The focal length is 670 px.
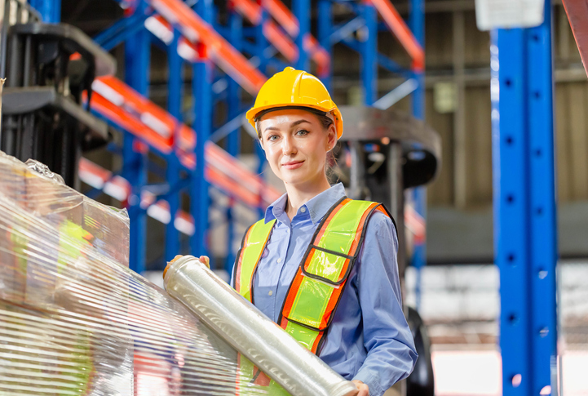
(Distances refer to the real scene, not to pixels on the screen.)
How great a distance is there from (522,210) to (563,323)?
14947 millimetres

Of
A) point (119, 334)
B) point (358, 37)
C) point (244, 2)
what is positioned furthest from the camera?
point (358, 37)

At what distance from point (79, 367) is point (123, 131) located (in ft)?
24.2

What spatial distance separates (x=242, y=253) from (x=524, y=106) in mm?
1605

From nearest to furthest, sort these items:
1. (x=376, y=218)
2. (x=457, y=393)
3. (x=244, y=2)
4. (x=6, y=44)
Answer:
(x=376, y=218)
(x=6, y=44)
(x=457, y=393)
(x=244, y=2)

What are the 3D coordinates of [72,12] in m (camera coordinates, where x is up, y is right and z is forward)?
(5.16, -6.16, 18.59)

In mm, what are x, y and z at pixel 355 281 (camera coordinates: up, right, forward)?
(-222, 166, 1782)

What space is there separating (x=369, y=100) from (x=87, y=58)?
6.75 m

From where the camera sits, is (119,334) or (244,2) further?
(244,2)

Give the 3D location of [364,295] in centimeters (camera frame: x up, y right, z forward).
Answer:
(-26, 19, 174)

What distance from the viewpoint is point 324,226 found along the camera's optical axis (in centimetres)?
186

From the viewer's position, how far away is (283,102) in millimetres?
1889

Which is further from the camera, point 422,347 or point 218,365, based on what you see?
point 422,347

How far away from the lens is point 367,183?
4.16 m

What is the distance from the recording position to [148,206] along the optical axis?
289 inches

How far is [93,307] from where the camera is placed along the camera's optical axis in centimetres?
147

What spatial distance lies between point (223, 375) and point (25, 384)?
485 mm

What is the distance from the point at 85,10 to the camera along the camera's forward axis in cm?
1941

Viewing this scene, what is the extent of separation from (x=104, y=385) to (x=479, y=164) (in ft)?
59.6

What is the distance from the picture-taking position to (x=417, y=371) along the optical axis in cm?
380

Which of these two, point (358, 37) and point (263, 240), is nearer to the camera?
point (263, 240)

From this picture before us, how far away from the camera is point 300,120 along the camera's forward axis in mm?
1901

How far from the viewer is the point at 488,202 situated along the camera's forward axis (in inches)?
726
